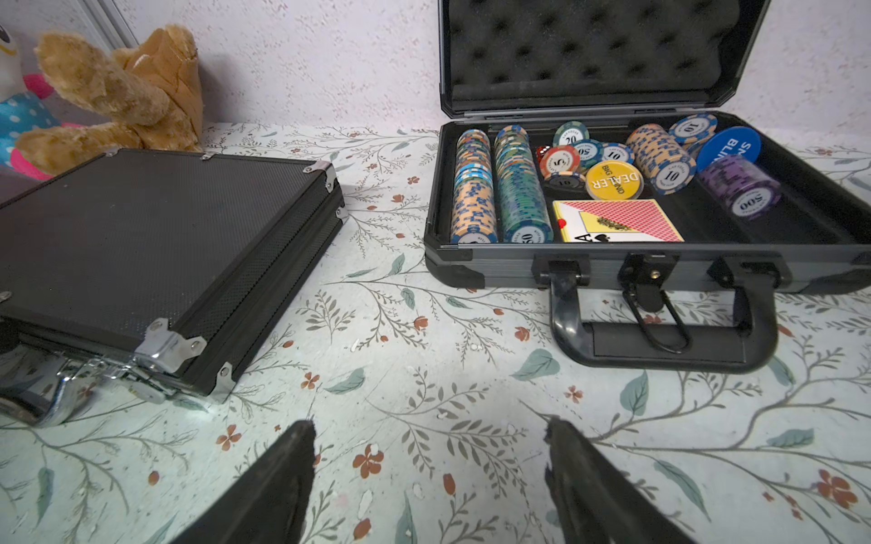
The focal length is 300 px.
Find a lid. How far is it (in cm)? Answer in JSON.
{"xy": [551, 55], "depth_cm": 34.7}
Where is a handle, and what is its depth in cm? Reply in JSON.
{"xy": [733, 350], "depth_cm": 18.9}
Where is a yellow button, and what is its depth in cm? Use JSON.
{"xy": [615, 182], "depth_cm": 29.8}
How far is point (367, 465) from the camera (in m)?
0.178
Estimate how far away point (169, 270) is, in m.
0.216
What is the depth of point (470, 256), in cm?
22.6
